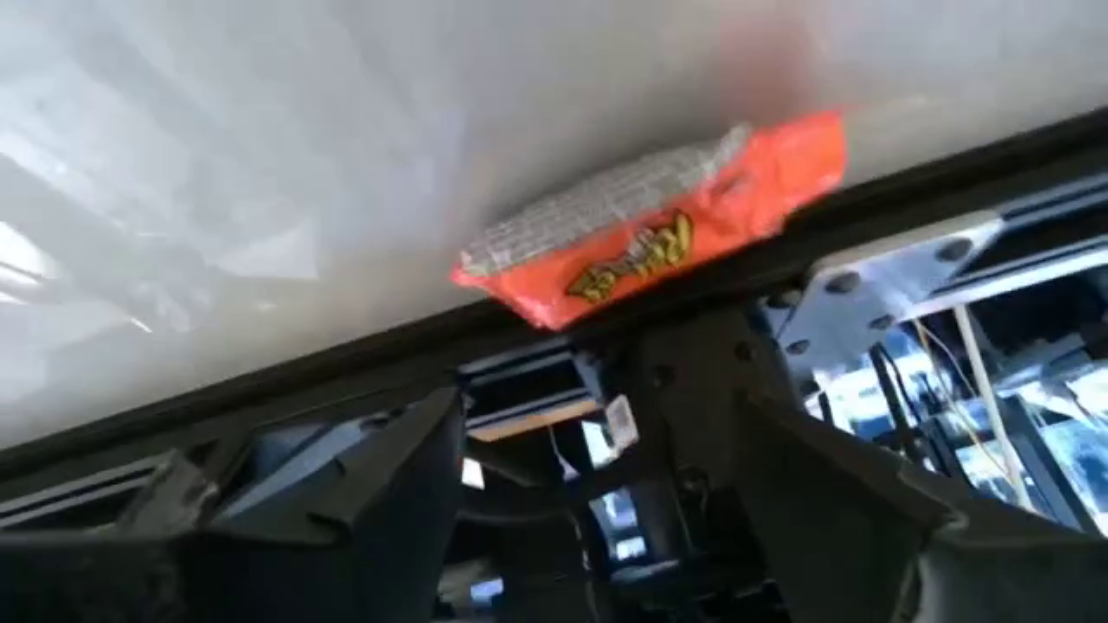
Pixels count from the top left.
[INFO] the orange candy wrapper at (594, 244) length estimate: 82mm
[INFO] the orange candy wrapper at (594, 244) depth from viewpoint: 119mm
